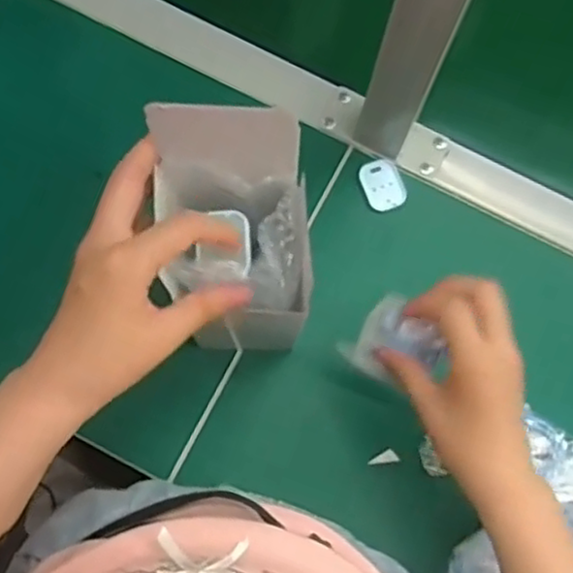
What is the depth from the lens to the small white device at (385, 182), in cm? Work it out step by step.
Edge pixels: (373, 160), (392, 210)
Real size across the line of sight ≈ 4.2 cm
Apparent size = √((392 - 373)² + (210 - 160)²) = 53 px
Focal length ≈ 700 px
Distance = focal length × real size / apparent size = 700 × 4.2 / 53 = 55.5 cm
